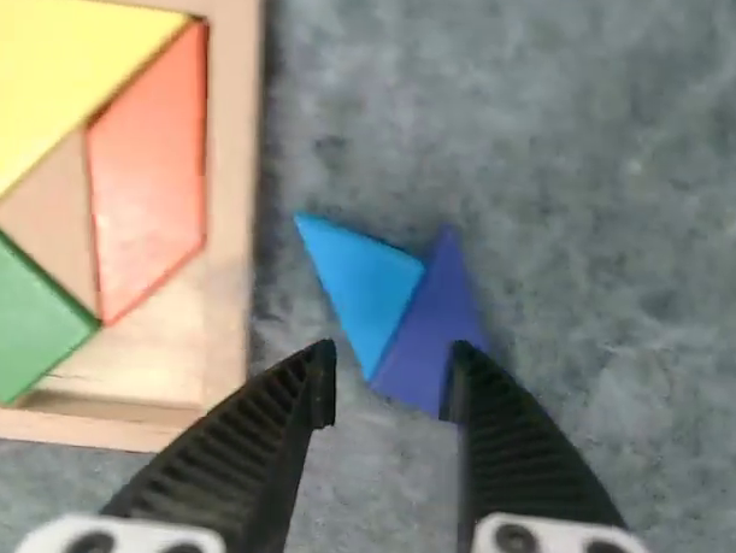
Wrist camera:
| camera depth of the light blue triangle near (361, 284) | 5 in |
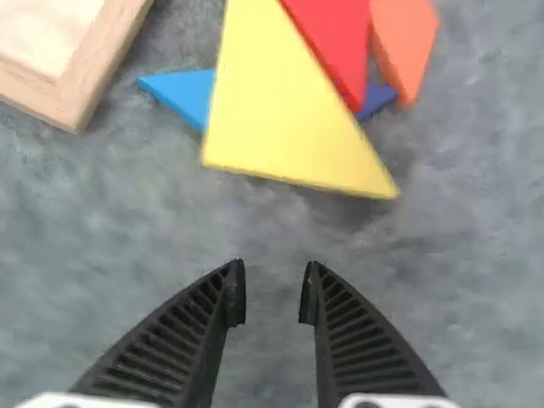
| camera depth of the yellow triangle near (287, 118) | 5 in |
